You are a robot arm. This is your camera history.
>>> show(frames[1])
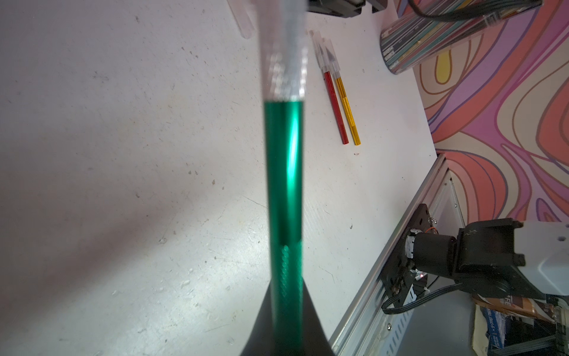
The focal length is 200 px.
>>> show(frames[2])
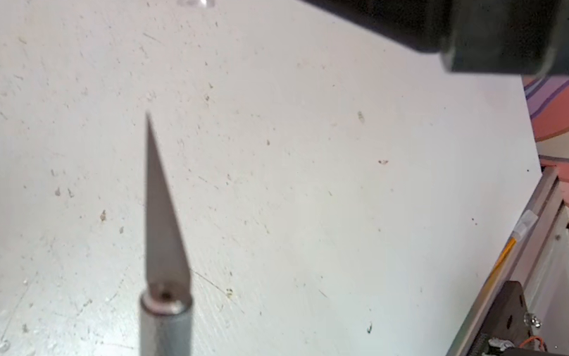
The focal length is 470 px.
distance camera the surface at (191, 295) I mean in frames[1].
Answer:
roughly 156 mm
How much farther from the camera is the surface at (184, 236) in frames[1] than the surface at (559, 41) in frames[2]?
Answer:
51 mm
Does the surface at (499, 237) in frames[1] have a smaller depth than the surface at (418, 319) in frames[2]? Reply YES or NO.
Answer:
YES
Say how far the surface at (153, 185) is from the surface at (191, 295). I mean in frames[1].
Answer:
roughly 85 mm
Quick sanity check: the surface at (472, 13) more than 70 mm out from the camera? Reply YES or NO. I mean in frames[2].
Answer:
YES
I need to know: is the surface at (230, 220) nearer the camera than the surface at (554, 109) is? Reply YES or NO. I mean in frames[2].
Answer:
YES
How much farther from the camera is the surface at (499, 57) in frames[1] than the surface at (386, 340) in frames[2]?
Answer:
67 mm
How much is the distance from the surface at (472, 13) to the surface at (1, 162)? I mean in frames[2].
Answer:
roughly 135 mm
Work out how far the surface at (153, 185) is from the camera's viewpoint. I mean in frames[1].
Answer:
roughly 147 mm
